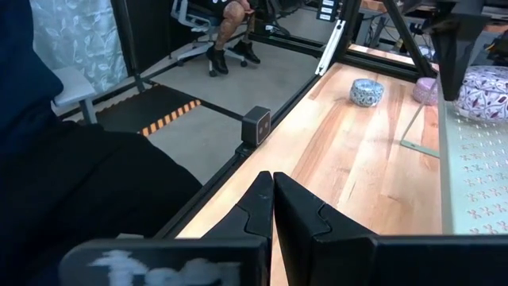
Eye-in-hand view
1. Does the squat round holder at pixel (366, 94) have to move farther from or closer to the camera to get to the purple patterned holder at pixel (480, 104)?
Closer
2. Is the squat round holder at pixel (366, 94) slimmer than 3 cm? Answer yes or no.
No
3. Should the squat round holder at pixel (366, 94) be slid right or left to be centred horizontally, assuming the camera doesn't move?
Left
